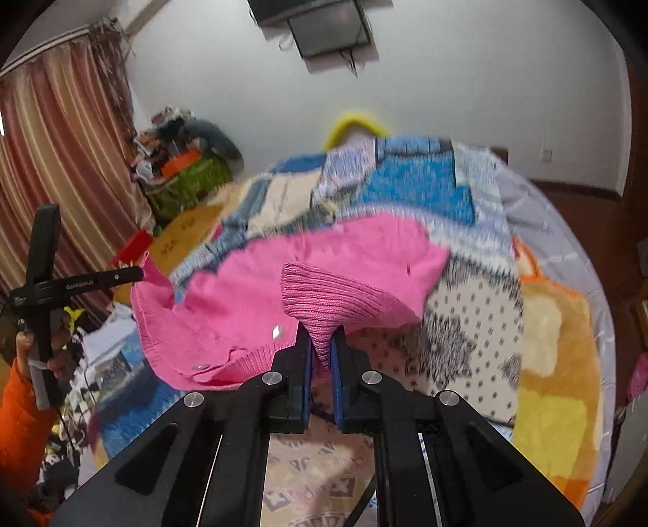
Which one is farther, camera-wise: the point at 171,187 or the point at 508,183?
For the point at 171,187 versus the point at 508,183, the deeper object is the point at 171,187.
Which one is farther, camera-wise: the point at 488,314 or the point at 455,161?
For the point at 488,314 versus the point at 455,161, the deeper object is the point at 455,161.
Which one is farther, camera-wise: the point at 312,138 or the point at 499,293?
For the point at 312,138 versus the point at 499,293, the deeper object is the point at 312,138.
